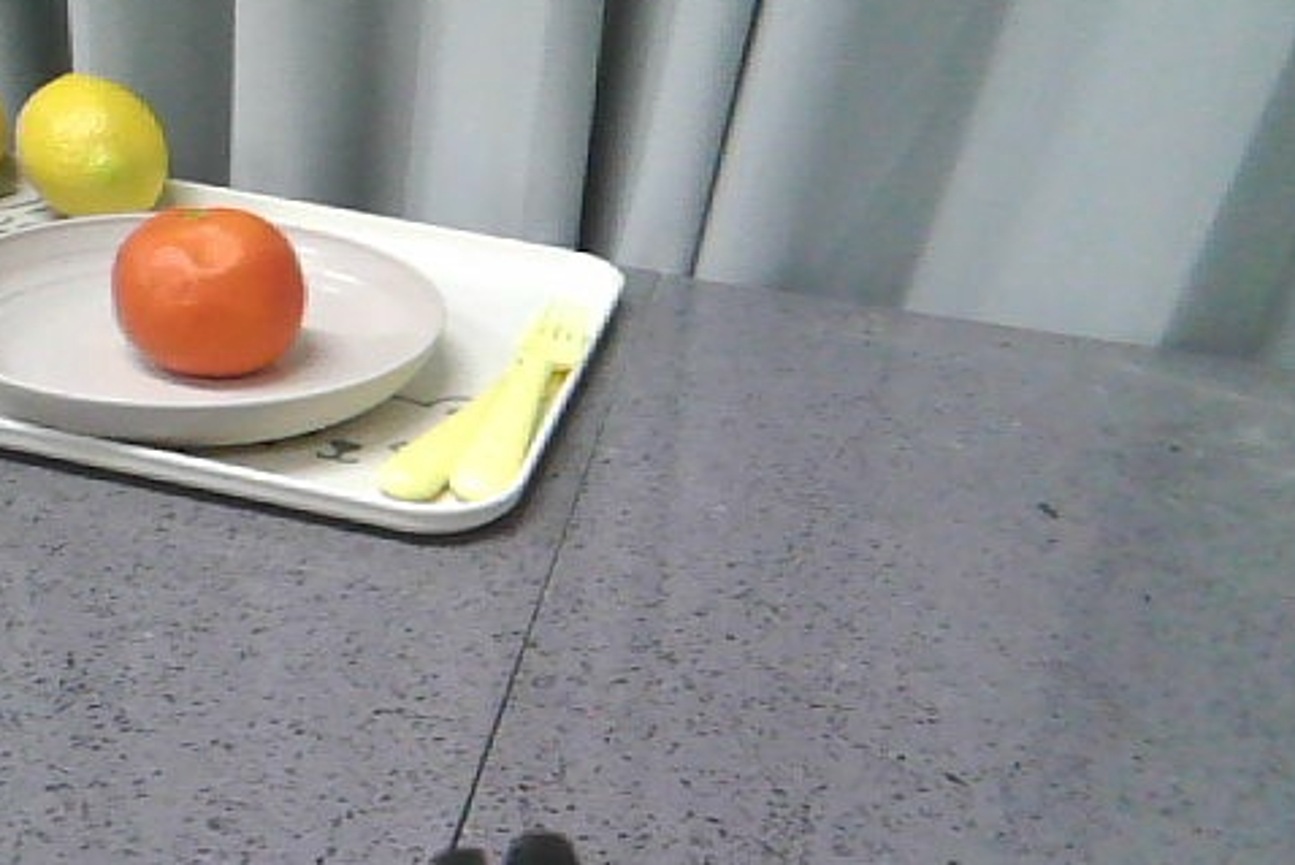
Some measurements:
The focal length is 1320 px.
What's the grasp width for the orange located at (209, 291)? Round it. 7 cm.
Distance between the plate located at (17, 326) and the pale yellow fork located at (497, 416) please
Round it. 20 cm.
